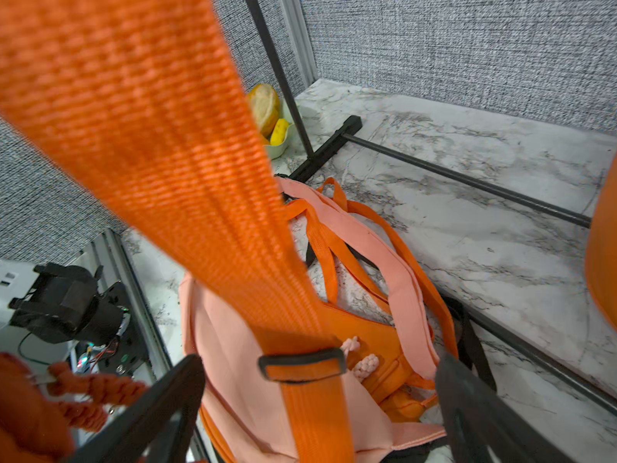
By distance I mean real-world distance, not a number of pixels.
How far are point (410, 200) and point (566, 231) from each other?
0.211 meters

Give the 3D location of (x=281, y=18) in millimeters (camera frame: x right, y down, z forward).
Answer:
(-74, -553, 711)

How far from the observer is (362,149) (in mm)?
568

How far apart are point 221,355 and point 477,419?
0.866 ft

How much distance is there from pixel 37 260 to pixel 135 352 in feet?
1.285

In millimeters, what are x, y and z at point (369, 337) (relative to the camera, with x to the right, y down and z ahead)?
(74, 118, 309)

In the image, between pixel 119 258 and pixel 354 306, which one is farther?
pixel 119 258

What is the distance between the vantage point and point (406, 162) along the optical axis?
0.502 meters

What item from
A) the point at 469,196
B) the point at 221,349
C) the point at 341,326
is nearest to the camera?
the point at 221,349

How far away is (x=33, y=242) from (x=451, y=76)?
0.967 meters

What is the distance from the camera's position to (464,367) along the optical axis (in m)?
0.085

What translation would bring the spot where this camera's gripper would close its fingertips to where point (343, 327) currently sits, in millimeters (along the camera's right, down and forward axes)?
(39, 65, 233)

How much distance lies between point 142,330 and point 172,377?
466mm

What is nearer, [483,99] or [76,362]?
[76,362]

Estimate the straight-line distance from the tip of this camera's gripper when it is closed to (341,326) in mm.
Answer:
245

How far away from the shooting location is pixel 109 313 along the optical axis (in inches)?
17.44

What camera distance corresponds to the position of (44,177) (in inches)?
21.81

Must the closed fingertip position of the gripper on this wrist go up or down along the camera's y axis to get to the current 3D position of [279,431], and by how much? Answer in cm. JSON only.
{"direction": "down", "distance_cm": 11.5}

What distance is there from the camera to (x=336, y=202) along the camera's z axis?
0.432 m

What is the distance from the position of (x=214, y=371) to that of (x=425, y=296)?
0.839 ft

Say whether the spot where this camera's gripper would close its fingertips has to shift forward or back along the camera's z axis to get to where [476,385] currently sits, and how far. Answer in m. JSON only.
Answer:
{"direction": "back", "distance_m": 0.018}

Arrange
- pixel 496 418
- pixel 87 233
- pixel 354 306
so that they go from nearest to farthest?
pixel 496 418 → pixel 354 306 → pixel 87 233

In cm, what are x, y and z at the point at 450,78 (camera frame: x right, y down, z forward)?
(31.2, -31.3, 54.3)

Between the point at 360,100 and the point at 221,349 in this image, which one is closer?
the point at 221,349

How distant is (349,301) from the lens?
1.228ft

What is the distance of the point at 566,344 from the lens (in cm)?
26.8

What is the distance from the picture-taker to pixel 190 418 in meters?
0.087
